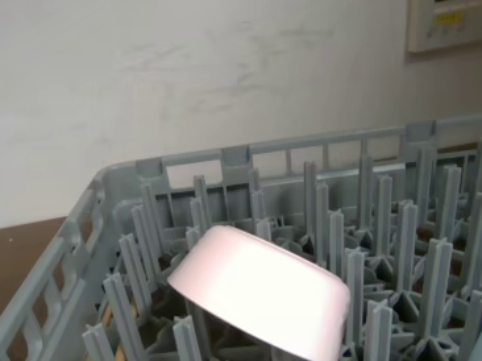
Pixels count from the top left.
Give your best guess for how wide the bowl at (257,285) is.
My estimate is 5.4 centimeters.
camera to the bowl at (257,285) distance pls
Roughly 24.0 centimeters from the viewpoint.
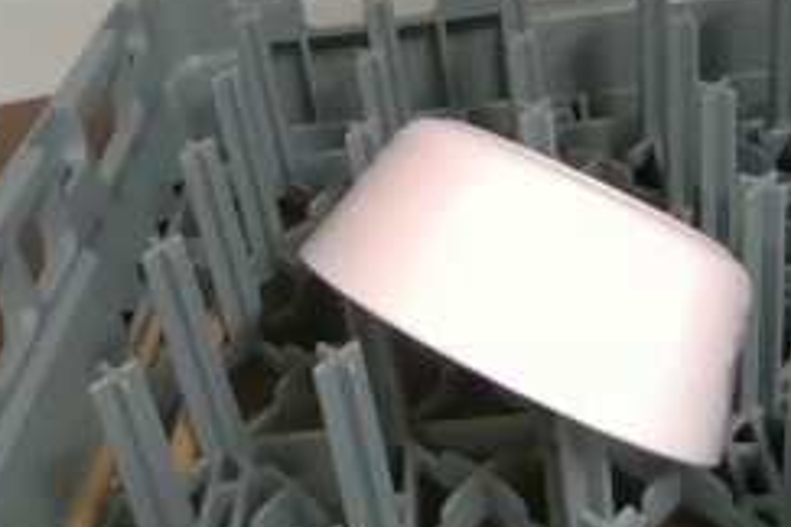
camera to the bowl at (545,278) distance pls
Roughly 23.8 centimeters from the viewpoint.
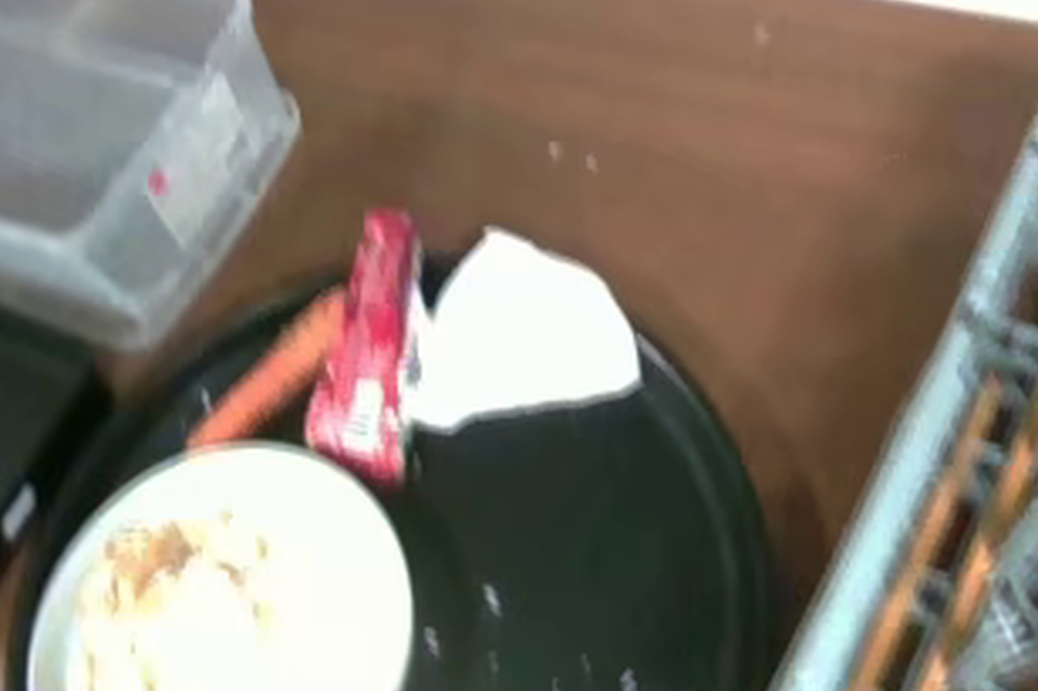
camera to the dish at (224,635) distance pls
Roughly 50.6 centimeters from the viewpoint.
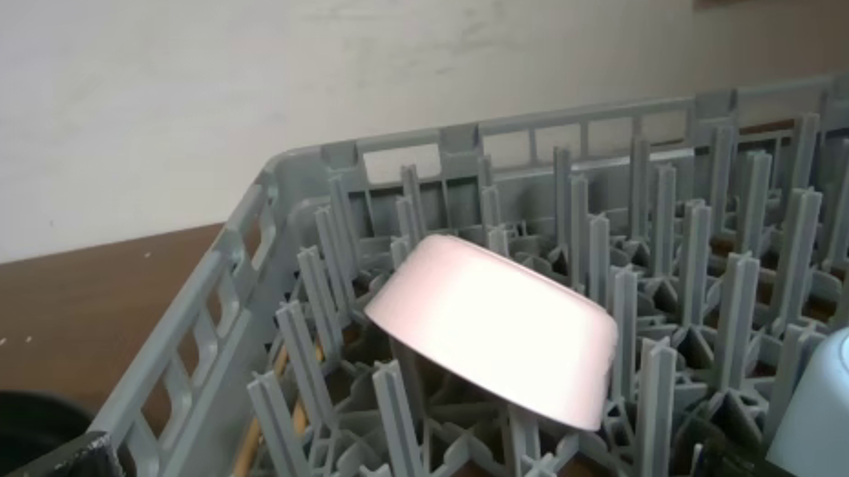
camera to the bowl at (482,315) distance pls
Roughly 24.0 centimeters from the viewpoint.
